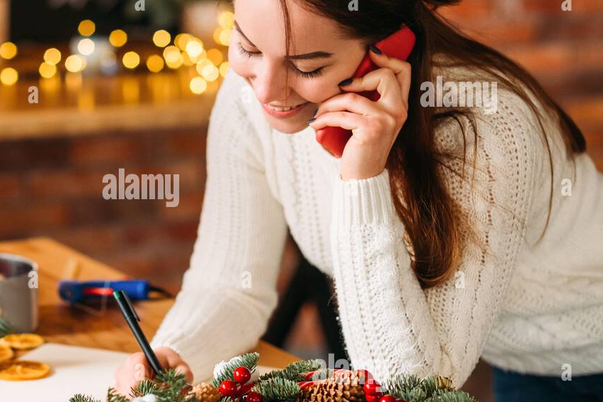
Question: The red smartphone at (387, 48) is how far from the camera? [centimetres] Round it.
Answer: ~166 centimetres

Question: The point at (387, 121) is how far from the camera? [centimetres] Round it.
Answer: ~164 centimetres

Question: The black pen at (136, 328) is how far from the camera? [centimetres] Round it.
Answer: ~156 centimetres

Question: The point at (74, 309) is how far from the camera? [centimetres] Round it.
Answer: ~189 centimetres

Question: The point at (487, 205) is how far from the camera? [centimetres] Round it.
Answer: ~170 centimetres

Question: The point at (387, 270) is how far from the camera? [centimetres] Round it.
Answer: ~168 centimetres

